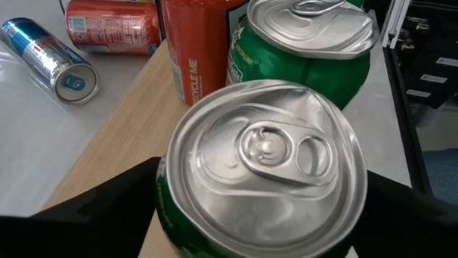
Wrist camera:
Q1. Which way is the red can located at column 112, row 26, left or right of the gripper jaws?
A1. left

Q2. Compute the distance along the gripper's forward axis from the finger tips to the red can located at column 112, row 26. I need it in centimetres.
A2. 22.2

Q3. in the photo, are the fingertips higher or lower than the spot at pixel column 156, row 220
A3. higher

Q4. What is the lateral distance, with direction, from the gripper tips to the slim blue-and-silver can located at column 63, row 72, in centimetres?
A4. left 17.1

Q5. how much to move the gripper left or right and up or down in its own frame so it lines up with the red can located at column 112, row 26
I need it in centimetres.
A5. left 13.9, up 6.6

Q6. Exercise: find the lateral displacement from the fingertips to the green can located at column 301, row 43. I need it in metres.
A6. right 0.022

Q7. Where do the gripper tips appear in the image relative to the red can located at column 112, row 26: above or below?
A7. below

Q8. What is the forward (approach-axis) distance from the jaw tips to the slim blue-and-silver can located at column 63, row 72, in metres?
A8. 0.157

